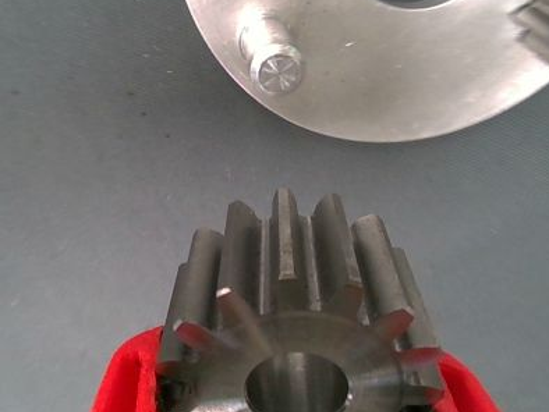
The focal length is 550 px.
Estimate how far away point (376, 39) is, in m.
0.167
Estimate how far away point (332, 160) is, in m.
0.197
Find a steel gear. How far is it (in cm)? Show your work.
Pixel: (298, 341)
Edges: (166, 381), (419, 292)
Apparent size = √((419 − 166)² + (381 − 292)²) = 268 px
Actual size ≈ 4.0 cm
Depth = focal length × actual size ÷ apparent size = 550 × 4.0 ÷ 268 = 8.2 cm
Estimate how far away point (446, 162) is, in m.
0.201
